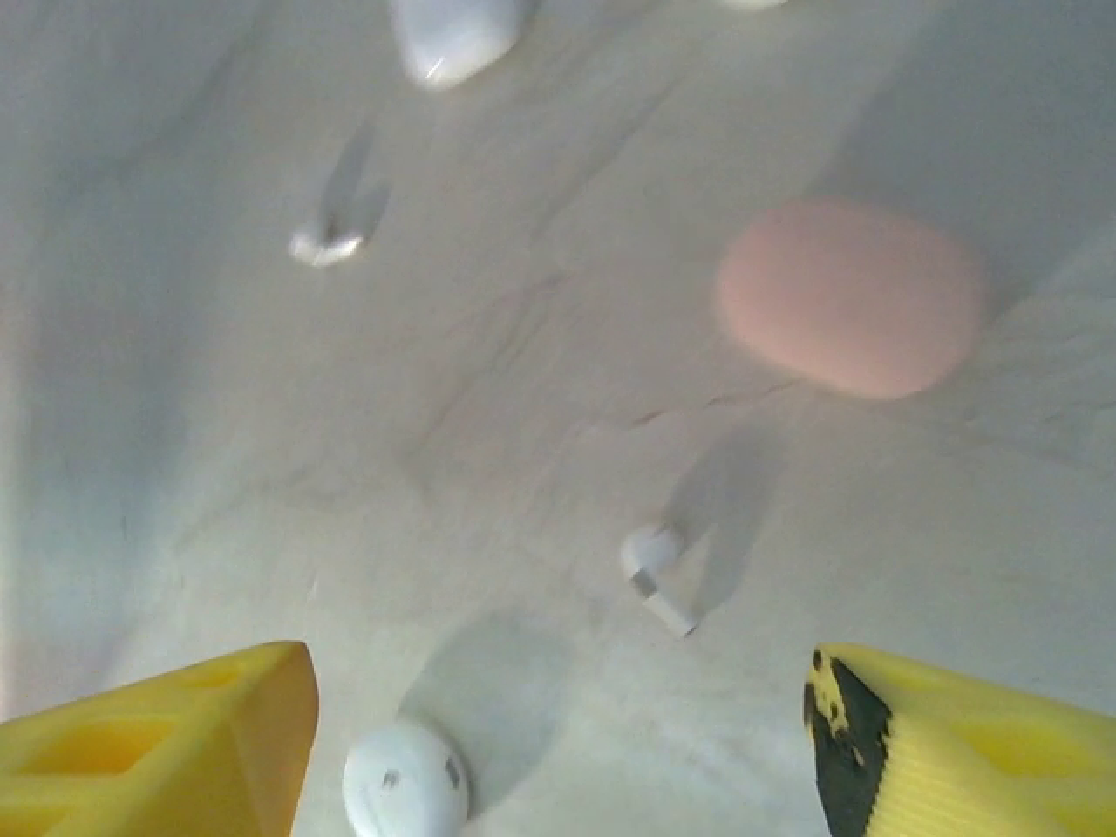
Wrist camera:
What's the actual width across the pink case? Roughly is fine.

It measures about 42 millimeters.

Compare the pink case with the table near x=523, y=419: which one is closer to the camera?

The closer one is the pink case.

what length is the pink case
Roughly is fine.

About 59 millimeters, I think.

distance camera the white bud
Roughly is fine.

Close to 199 millimeters.

